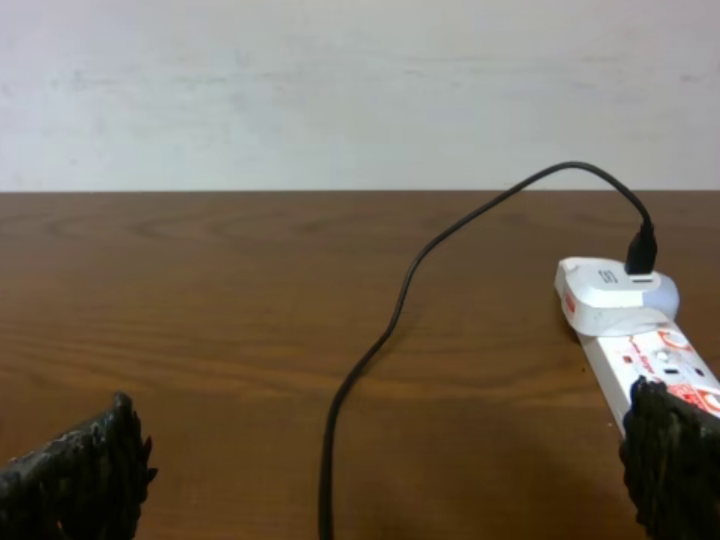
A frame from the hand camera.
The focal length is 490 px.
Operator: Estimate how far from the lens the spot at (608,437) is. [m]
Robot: Around 0.285 m.
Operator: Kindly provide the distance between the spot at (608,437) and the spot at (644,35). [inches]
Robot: Around 17.2 in, point to point.
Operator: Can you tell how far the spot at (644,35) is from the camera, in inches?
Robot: Depth: 19.7 in.
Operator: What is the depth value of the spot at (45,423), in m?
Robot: About 0.323 m.
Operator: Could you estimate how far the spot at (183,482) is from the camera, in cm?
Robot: It's roughly 27.8 cm from the lens.
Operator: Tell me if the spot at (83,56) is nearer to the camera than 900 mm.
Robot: Yes
